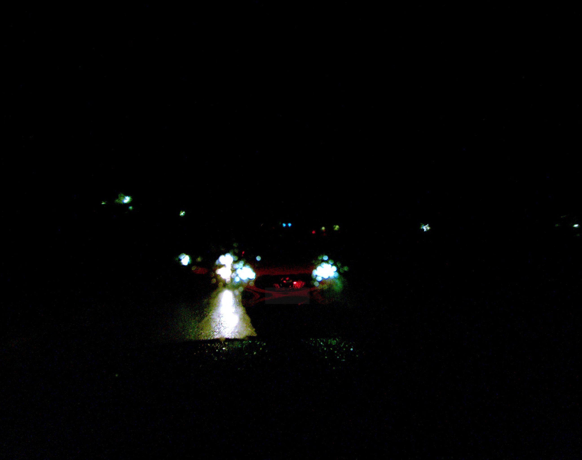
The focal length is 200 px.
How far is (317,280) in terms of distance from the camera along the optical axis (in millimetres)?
3361

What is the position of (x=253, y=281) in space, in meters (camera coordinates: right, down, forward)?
(-0.64, 0.81, 3.34)

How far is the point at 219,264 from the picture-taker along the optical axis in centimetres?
587

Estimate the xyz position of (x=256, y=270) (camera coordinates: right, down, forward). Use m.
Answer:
(-0.63, 0.69, 3.69)

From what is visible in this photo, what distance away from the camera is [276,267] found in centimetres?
372

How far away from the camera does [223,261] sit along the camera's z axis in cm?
593

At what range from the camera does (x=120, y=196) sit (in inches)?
2332

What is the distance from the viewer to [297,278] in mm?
3346

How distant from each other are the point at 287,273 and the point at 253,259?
1.17 metres

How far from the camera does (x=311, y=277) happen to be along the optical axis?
3.40 metres

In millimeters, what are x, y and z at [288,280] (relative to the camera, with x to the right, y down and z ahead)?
(-64, 775, 3295)

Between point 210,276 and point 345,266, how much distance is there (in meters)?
5.64

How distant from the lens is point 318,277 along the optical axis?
348cm

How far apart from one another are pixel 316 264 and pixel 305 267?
0.27 metres

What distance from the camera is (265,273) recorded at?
3.52 meters
